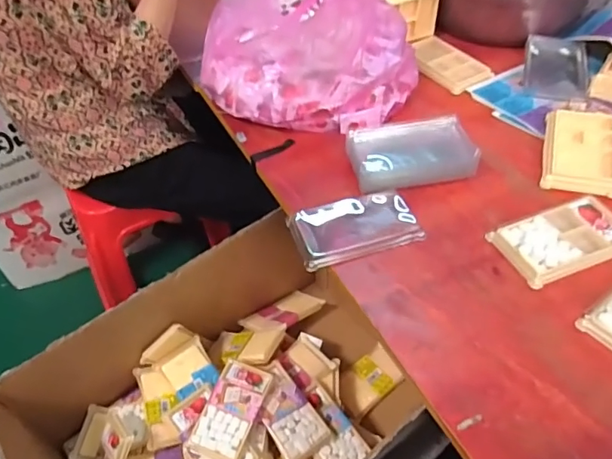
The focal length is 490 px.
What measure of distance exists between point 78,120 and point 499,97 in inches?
25.52

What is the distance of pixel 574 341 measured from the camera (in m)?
0.47

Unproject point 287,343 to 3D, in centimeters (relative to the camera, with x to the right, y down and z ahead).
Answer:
(-3.4, 18.8, 79.9)

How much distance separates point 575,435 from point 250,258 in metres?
0.49

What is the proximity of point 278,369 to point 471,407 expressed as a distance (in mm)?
343

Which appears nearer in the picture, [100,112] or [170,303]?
[170,303]

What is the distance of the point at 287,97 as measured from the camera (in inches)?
25.89

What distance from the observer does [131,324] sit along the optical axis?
0.67 metres

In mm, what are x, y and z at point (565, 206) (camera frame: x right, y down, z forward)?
(284, -23, 566)

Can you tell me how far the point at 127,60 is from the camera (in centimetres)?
71.1

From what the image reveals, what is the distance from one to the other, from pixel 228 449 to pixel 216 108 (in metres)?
0.47

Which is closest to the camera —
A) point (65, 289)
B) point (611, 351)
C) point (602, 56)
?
point (611, 351)

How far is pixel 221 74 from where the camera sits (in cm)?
70.2

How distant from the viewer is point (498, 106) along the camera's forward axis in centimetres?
71.8

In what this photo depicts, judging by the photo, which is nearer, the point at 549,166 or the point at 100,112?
the point at 549,166

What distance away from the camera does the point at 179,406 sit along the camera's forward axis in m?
0.66

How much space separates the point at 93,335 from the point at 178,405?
0.15 metres

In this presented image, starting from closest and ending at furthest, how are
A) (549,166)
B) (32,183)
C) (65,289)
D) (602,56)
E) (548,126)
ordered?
(549,166) < (548,126) < (602,56) < (32,183) < (65,289)

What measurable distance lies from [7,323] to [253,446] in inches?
45.20

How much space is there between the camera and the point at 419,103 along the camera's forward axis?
73.8 centimetres

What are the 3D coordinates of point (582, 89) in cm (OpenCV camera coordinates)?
(38.1, -19.1, 72.3)

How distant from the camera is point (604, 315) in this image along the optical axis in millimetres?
465

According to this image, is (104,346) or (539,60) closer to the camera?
(104,346)
